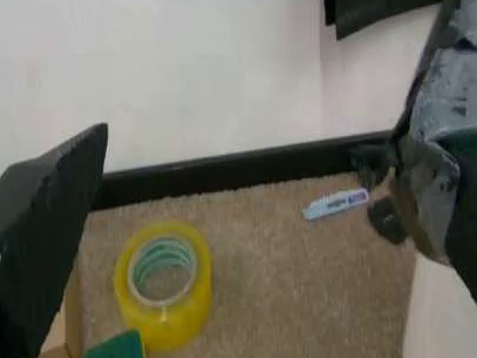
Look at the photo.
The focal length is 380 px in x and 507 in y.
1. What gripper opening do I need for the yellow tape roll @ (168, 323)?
119 mm
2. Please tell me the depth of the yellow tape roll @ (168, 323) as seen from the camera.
440 mm
